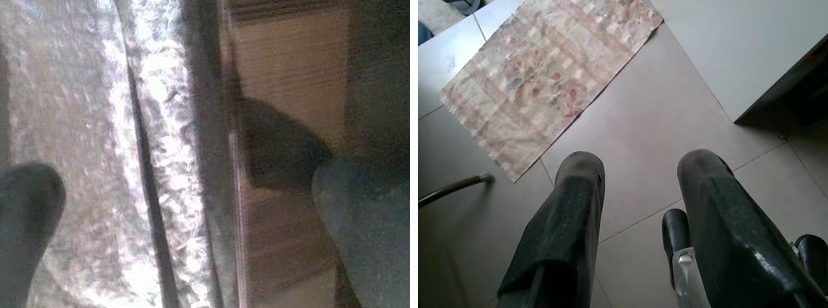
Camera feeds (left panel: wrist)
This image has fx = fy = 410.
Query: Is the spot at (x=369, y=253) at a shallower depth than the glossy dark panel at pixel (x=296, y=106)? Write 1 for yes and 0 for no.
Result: 1
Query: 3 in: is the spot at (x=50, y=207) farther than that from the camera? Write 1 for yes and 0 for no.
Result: 1
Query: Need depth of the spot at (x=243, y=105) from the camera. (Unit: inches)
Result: Approximately 3.7 in
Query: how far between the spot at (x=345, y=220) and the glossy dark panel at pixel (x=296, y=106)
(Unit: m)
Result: Approximately 0.028 m
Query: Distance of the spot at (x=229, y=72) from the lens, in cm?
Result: Approximately 9.1 cm
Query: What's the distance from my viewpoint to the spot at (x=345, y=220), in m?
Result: Approximately 0.091 m
